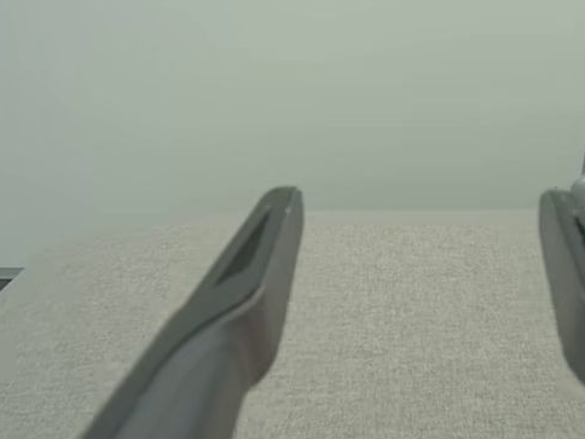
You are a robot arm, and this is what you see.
(1) Depth of the spot at (190, 241) from the viewer?
A: 0.721 metres B: 0.464 metres
Solution: B
(2) Tell me if the spot at (404, 188) is nearer to the camera than 1 metre.
A: No B: Yes
Solution: B
(3) What depth would a depth sensor at the camera report for the spot at (522, 313)?
A: 0.173 metres B: 0.346 metres
Solution: B
(4) How far from the camera would you say the spot at (555, 146) is?
A: 0.707 metres B: 3.045 metres C: 1.467 metres
Solution: A
(5) Which of the spot at (484, 397) or the spot at (500, 136) is the shorter distance from the camera?
A: the spot at (484, 397) B: the spot at (500, 136)
Solution: A
(6) How far does the camera sit from the spot at (521, 96)?
A: 0.677 metres B: 1.018 metres C: 0.300 metres D: 0.451 metres
Solution: A
(7) need distance the spot at (404, 188) to the spot at (555, 146)
A: 0.376 metres B: 0.203 metres C: 0.696 metres
Solution: B
